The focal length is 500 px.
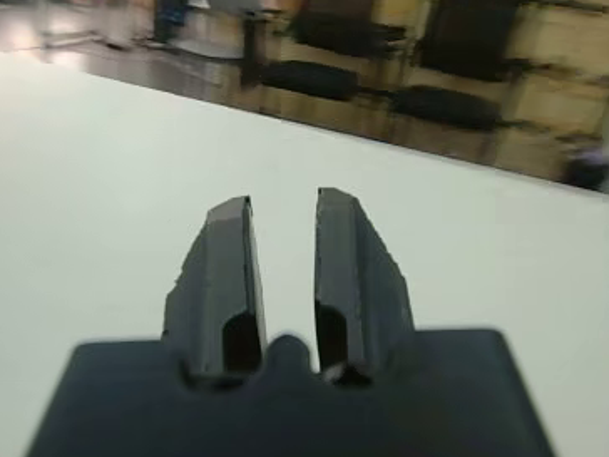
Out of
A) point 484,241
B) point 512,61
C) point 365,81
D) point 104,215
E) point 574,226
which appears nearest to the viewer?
point 104,215

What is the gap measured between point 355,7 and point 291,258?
2.77 meters

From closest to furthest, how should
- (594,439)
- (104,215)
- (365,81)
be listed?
(594,439) < (104,215) < (365,81)

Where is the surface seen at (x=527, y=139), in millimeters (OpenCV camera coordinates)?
(1205, -479, 2692)

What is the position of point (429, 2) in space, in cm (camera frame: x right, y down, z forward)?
(67.7, -122.9, 270.1)

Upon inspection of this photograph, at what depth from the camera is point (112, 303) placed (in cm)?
30.0

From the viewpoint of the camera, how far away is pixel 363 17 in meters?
2.80

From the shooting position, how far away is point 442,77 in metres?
2.73

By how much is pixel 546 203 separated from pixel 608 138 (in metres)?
2.46

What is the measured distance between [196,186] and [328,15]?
8.919ft

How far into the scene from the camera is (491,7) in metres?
2.52

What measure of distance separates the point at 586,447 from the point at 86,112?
58.1 cm

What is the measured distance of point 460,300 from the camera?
35.7 cm

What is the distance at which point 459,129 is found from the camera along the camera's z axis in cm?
263.8

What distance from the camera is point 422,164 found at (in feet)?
1.94

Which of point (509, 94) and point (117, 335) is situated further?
point (509, 94)

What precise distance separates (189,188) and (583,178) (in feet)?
8.18

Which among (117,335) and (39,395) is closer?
(39,395)

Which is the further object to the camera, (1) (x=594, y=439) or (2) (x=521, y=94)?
(2) (x=521, y=94)

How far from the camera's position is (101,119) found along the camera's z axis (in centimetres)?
57.7

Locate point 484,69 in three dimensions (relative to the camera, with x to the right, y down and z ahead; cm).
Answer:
(95.0, -84.1, 263.1)

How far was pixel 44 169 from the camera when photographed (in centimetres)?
44.3

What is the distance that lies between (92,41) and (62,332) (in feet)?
13.79
